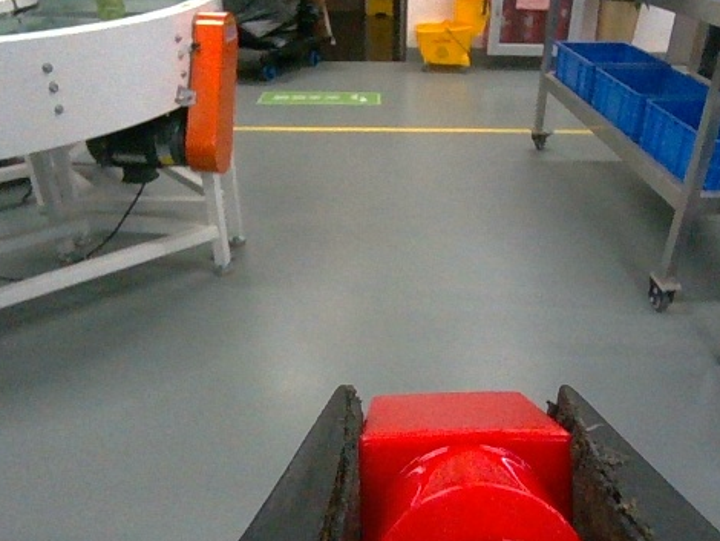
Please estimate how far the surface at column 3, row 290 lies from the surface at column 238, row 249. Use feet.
2.5
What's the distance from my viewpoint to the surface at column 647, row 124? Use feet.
6.6
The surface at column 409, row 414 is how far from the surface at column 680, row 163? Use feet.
6.6
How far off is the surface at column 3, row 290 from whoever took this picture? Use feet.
5.7
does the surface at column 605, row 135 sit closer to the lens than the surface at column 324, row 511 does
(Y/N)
N
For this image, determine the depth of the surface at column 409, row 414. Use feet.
0.3
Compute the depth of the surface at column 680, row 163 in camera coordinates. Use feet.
5.9
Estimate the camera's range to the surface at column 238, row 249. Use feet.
7.4
